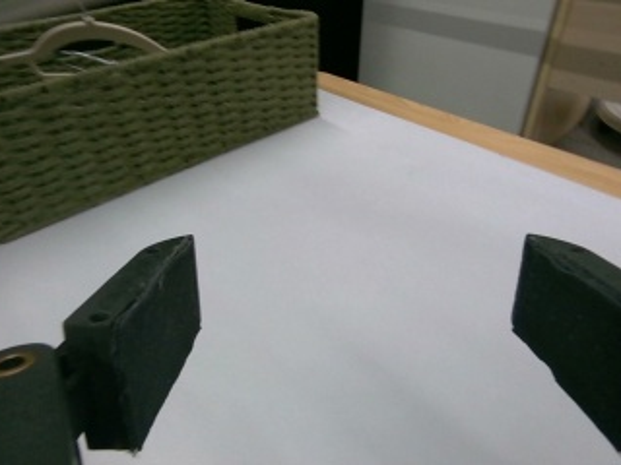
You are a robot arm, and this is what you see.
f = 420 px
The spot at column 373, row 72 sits 177.9 centimetres from the camera.
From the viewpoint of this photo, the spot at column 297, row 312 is 29.4 centimetres away.
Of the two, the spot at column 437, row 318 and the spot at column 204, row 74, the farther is the spot at column 204, row 74.
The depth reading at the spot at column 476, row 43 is 140.7 centimetres.
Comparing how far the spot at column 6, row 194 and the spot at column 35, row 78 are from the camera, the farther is the spot at column 35, row 78.
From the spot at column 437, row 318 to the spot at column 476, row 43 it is 140.6 centimetres.
